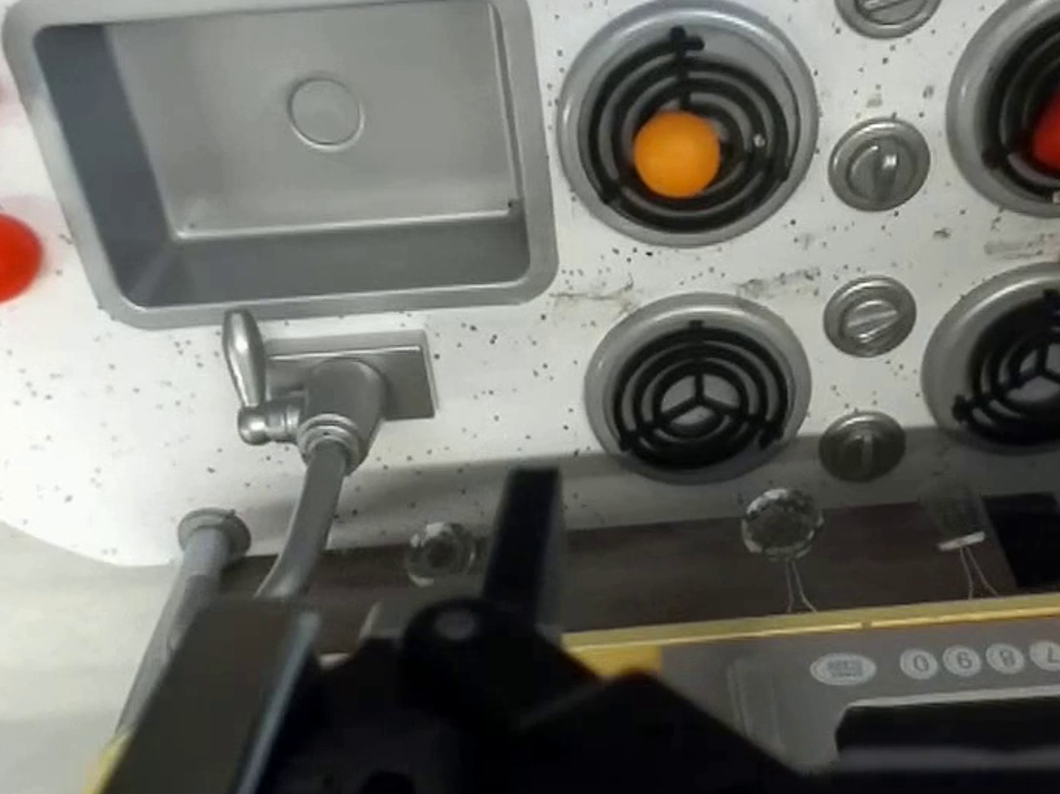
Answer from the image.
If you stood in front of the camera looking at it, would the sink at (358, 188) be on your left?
no
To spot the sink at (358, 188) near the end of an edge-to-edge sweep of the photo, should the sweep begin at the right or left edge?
right
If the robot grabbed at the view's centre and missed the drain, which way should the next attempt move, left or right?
left
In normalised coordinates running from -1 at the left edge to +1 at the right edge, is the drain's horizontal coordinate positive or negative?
negative
